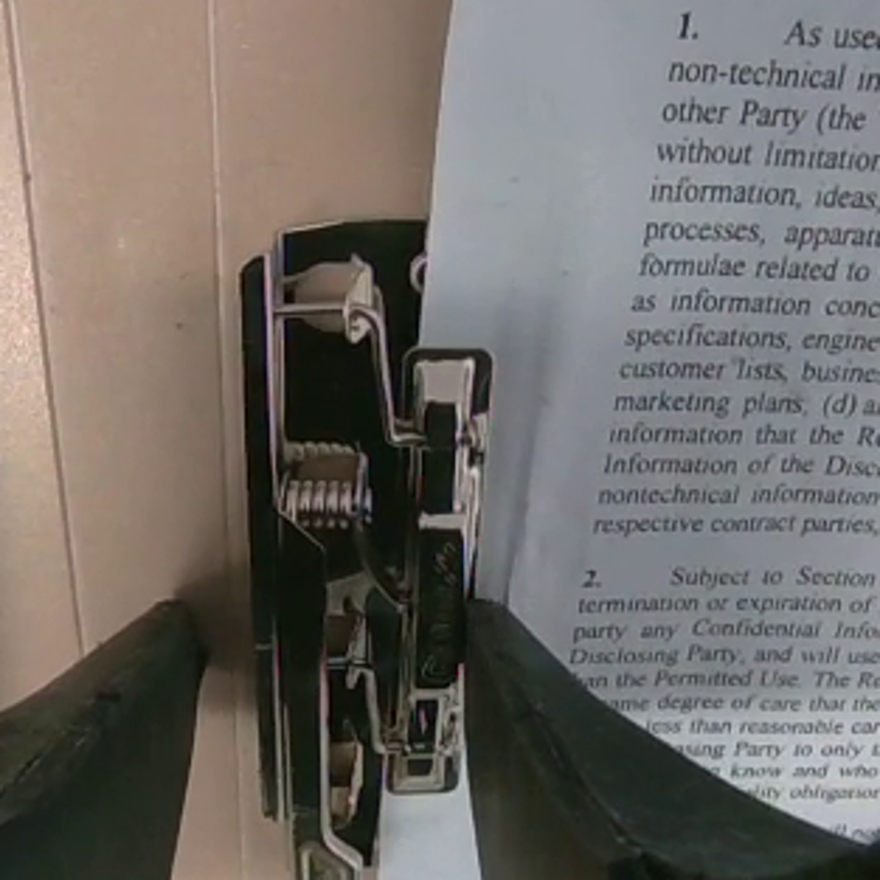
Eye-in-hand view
Before I do anything, I need to know how wide the little metal clip is.
1. 9.9 centimetres 2. 4.3 centimetres 3. 2.8 centimetres 4. 6.5 centimetres
3.
How far is the little metal clip from where the picture was taken?
1. 9.3 centimetres 2. 13.9 centimetres
2.
